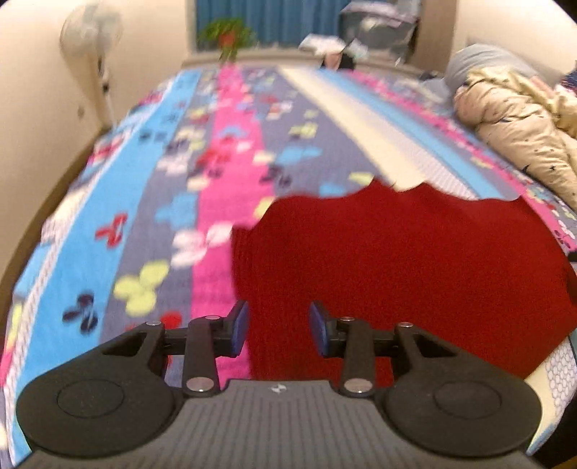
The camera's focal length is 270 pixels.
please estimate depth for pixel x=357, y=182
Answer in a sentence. From the viewpoint of this photo, pixel x=357, y=182 is 0.428 meters away.
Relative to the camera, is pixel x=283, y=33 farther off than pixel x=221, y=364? yes
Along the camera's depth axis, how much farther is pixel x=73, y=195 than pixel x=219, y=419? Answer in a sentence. From the viewpoint, pixel x=73, y=195 is farther than pixel x=219, y=419 by approximately 0.325 meters.
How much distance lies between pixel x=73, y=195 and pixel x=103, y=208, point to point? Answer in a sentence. Pixel x=73, y=195 and pixel x=103, y=208 are 0.107 meters apart.
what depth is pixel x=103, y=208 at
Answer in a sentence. The z-distance from the camera to pixel x=103, y=208 is 0.349 meters.
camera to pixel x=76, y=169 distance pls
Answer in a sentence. From the look of it, pixel x=76, y=169 is 1.376 meters from the camera.
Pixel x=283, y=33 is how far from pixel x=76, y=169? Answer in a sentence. The 3D distance between pixel x=76, y=169 and pixel x=283, y=33 comes to 2.107 meters.
